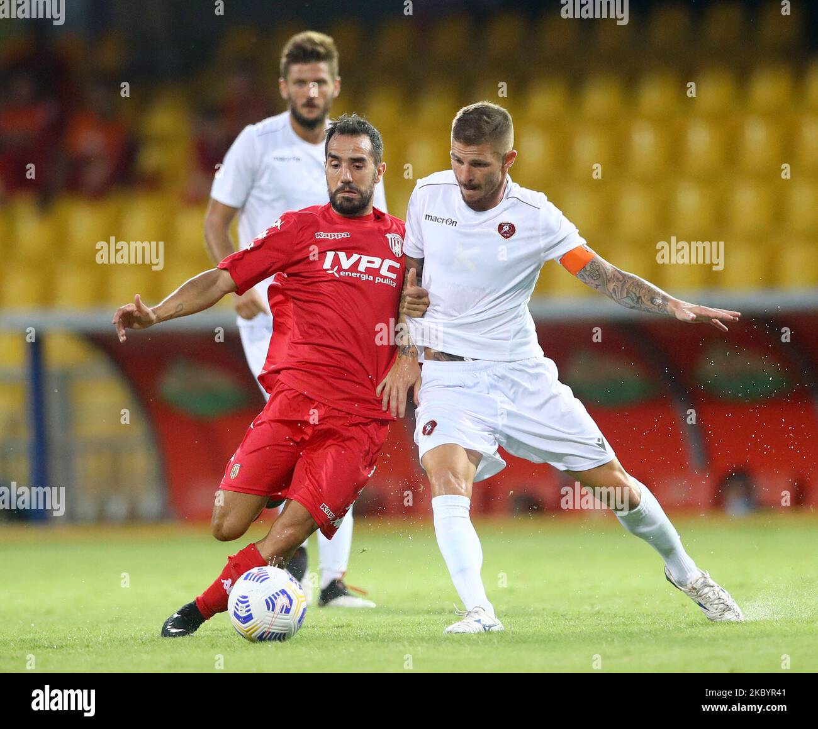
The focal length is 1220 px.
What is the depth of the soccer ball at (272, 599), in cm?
442.2
